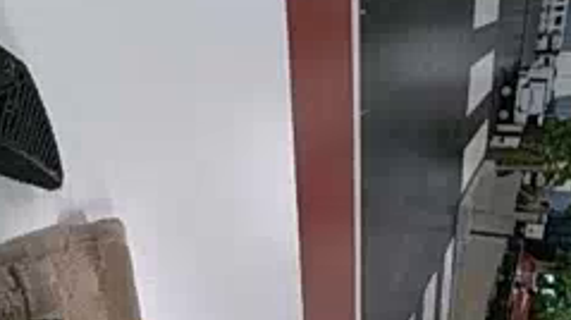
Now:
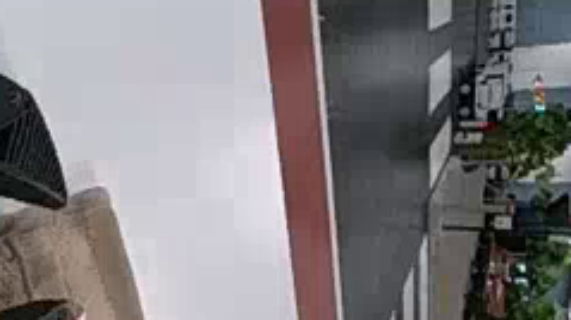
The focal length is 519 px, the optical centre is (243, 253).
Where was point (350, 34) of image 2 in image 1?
[389, 31]
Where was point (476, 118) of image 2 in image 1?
[515, 122]
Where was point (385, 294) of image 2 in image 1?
[406, 295]
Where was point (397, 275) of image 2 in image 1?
[420, 277]
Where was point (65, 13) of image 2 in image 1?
[52, 2]
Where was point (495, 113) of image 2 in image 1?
[536, 118]
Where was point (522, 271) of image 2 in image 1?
[549, 281]
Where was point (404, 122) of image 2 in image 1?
[441, 122]
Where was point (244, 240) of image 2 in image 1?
[249, 252]
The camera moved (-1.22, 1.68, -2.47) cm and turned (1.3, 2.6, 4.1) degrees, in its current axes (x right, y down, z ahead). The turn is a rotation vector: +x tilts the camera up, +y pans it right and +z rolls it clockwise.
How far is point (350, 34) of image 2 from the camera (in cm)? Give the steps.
Match in image 1: (389, 31)
Lens distortion: small
Without the rotation = (389, 31) rotated by (-1.3, -2.6, -4.1) degrees = (347, 38)
Shift in y = 38 − 34 = 4 px, too small to triangulate
Depth by eye ≈ 322.7 cm
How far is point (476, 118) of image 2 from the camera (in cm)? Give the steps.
Match in image 1: (515, 122)
Lens distortion: small
Without the rotation = (515, 122) rotated by (-1.3, -2.6, -4.1) degrees = (475, 119)
Shift in x = 475 − 476 = -1 px, too small to triangulate
Depth by eye ≈ 851.3 cm
